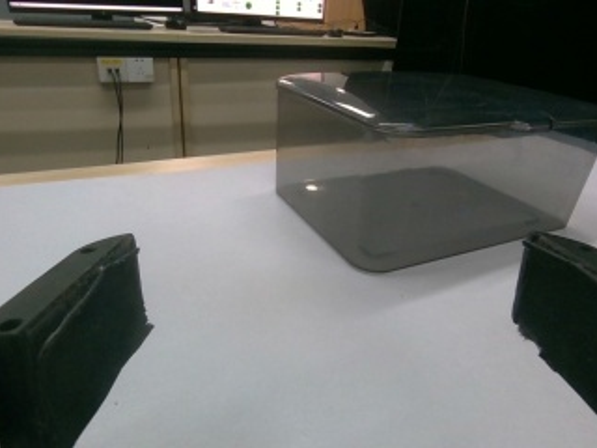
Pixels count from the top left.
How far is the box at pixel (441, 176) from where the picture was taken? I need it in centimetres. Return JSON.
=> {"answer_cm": 25.6}
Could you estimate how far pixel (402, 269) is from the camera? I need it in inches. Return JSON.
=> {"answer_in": 11.1}
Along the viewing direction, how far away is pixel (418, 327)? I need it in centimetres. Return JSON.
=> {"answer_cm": 23.2}
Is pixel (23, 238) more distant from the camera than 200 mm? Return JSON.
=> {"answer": true}
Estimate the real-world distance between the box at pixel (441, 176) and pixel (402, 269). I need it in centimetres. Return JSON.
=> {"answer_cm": 6.9}
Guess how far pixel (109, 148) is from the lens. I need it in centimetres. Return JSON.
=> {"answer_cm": 138.2}
